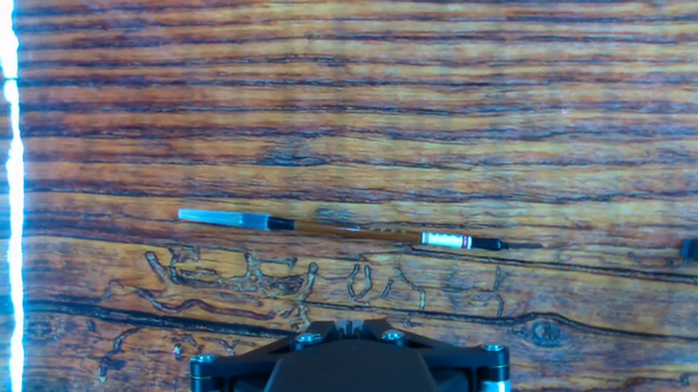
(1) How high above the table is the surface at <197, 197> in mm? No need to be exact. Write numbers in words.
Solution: Zero millimetres.
